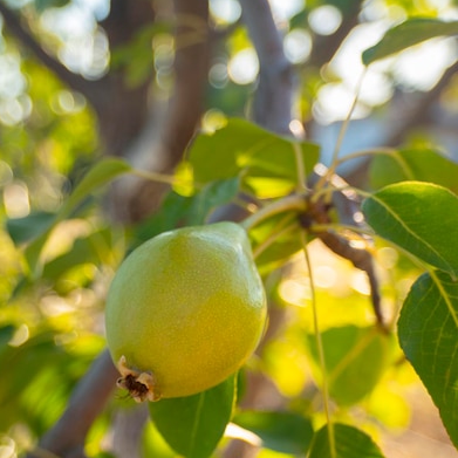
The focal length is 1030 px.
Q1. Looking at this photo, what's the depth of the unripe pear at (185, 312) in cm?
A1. about 28.5 cm

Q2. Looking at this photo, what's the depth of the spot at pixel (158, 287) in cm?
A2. about 28.8 cm

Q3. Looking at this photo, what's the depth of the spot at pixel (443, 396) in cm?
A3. about 30.8 cm

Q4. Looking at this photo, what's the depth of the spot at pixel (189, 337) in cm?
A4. about 28.5 cm

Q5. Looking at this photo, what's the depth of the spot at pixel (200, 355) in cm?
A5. about 28.6 cm

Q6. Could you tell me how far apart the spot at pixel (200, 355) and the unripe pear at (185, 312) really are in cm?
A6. about 1.3 cm

